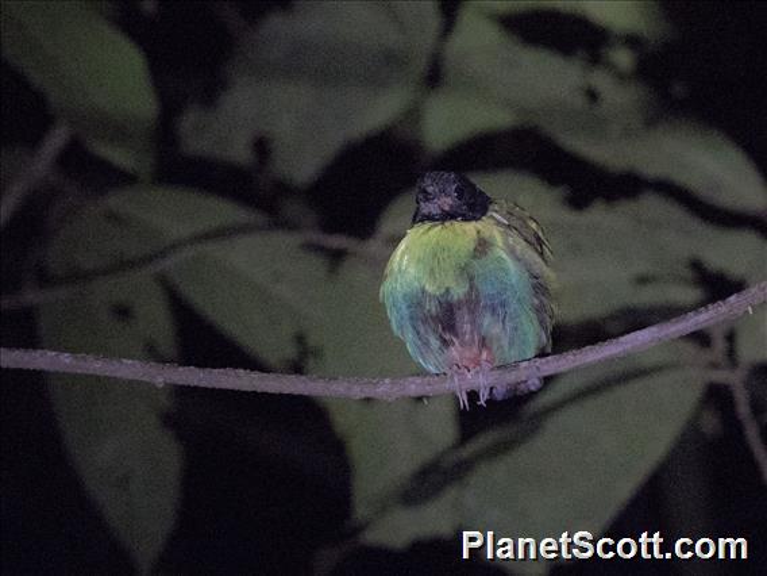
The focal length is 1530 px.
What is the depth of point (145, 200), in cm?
81.5
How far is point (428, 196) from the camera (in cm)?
77.4
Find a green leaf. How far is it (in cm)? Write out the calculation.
Pixel: (616, 248)
Opposite edges: (389, 207), (762, 272)
Apparent span = sqrt((762 - 389)^2 + (272 - 207)^2) = 379 px
Physical span: about 19.0 cm
Depth = focal length * physical span / apparent span = 1530 * 19.0 / 379 = 76.7 cm
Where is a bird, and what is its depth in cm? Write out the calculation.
Pixel: (469, 285)
Opposite edges: (447, 172), (493, 399)
Apparent span = sqrt((493 - 447)^2 + (399 - 172)^2) = 232 px
Physical span: about 11.8 cm
Depth = focal length * physical span / apparent span = 1530 * 11.8 / 232 = 77.8 cm
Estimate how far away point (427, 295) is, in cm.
77.7
